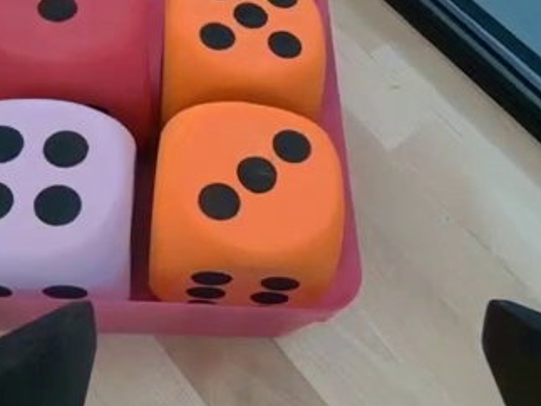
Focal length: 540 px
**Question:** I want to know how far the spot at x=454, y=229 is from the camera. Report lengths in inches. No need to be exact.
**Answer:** 13

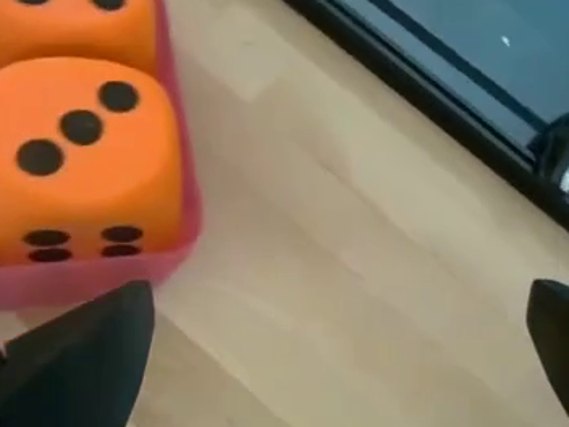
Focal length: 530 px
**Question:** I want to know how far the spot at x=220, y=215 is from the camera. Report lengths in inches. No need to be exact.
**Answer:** 12

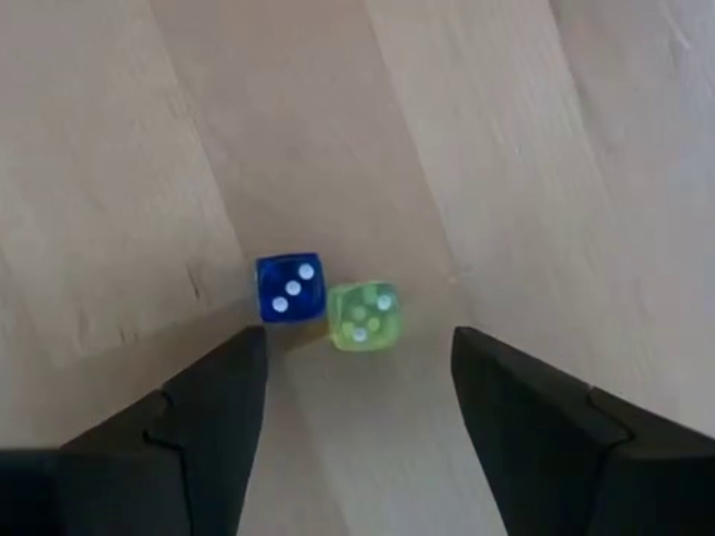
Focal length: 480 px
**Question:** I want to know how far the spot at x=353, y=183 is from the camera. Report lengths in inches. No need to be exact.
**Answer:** 4

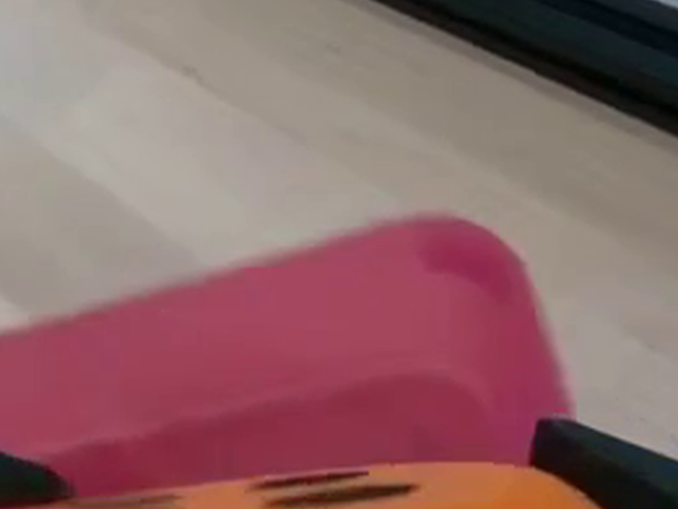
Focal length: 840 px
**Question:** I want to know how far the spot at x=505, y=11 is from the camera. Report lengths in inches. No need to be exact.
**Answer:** 10

